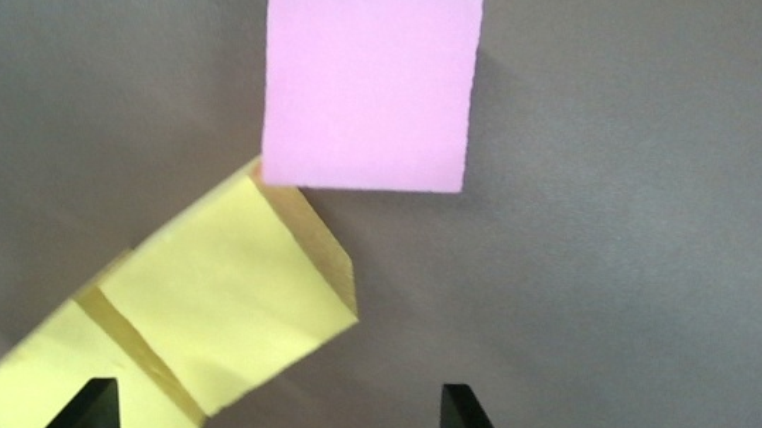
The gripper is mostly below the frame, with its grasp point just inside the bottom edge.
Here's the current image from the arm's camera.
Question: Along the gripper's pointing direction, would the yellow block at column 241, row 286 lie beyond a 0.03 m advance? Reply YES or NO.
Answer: NO.

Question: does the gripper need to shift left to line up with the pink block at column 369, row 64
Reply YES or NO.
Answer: NO.

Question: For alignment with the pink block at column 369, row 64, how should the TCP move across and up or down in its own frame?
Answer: Right by 0.026 m, up by 0.103 m.

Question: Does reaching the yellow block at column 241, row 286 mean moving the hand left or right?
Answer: Left.

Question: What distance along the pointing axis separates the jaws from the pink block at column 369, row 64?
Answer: 0.005 m.

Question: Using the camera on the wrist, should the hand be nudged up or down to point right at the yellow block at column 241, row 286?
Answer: Up.

